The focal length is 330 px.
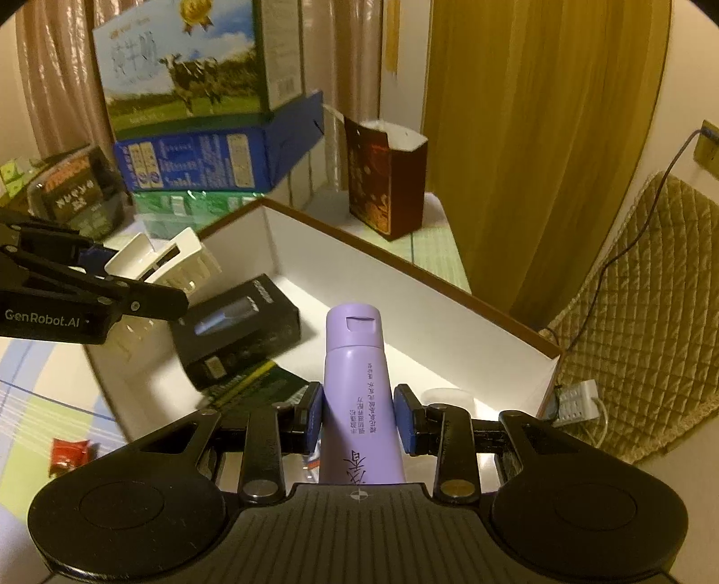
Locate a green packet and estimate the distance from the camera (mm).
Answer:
(256,386), 308 mm

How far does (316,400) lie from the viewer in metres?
0.119

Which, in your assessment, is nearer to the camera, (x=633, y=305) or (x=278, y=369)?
(x=278, y=369)

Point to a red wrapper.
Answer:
(67, 453)

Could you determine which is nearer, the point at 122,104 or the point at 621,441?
the point at 122,104

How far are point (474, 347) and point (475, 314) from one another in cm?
3.7

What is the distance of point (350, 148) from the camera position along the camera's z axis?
441 millimetres

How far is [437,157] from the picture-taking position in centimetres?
52.5

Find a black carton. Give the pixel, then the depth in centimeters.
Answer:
[233,328], 32.2 centimeters

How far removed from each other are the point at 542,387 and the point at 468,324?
0.267 feet

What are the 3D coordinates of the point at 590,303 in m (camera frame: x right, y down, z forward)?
(0.534, -0.020, 0.637)

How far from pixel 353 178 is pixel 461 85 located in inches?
8.87

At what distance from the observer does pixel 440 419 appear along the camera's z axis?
0.098 meters

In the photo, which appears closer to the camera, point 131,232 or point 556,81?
point 556,81

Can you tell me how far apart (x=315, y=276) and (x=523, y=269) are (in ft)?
1.423

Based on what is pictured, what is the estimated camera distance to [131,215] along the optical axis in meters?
0.566

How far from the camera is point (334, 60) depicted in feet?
3.345

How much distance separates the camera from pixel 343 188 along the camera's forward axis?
60.0cm

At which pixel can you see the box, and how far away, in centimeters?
[404, 265], 28.2 centimeters

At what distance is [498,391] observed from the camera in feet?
0.945

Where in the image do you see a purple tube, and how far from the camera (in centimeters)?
(359, 386), 12.7 centimeters

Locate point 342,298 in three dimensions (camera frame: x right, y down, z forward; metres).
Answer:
(-0.017, -0.016, 0.374)
